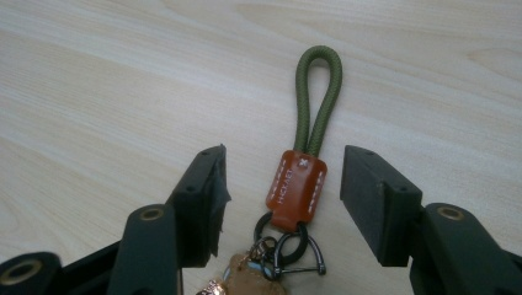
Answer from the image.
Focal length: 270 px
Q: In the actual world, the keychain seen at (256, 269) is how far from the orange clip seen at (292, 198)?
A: It's about 1.6 inches.
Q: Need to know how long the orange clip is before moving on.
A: I'd guess 1.6 inches.
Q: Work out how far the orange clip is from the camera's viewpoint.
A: It's 5.3 inches away.
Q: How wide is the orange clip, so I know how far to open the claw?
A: The orange clip: about 0.9 inches.
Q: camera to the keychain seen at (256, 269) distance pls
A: The keychain seen at (256, 269) sits about 5.3 inches away.
